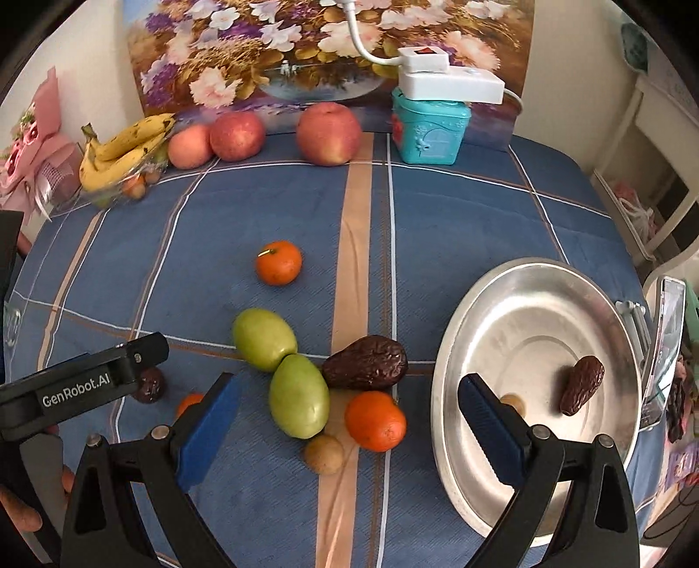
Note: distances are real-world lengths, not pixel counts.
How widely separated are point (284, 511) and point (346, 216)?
0.25 meters

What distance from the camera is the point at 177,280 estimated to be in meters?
0.23

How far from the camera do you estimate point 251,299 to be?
8.50 inches

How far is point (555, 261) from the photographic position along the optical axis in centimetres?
18.9

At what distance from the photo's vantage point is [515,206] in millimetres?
260

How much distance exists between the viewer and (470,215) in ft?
0.81

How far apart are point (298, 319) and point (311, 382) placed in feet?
0.21

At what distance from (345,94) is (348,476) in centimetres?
41.8

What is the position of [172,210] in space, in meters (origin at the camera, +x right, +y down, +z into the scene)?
(-0.220, -0.112, 0.271)

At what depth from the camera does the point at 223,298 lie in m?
0.22

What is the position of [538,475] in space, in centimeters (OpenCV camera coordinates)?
(5.2, 4.8, 4.8)

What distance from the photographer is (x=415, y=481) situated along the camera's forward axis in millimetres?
152

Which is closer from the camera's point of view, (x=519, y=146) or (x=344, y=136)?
(x=344, y=136)

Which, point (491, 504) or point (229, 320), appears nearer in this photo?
point (491, 504)

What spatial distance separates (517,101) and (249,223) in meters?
0.38

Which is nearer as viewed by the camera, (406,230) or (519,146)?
(406,230)

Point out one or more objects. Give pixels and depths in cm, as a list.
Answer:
- steel plate (524,301): 20.1 cm
- orange tangerine (375,420): 14.3 cm
- small brown fruit (323,455): 14.7 cm
- wrinkled dark fruit (365,363): 16.5 cm

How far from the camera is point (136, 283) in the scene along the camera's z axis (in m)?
0.23
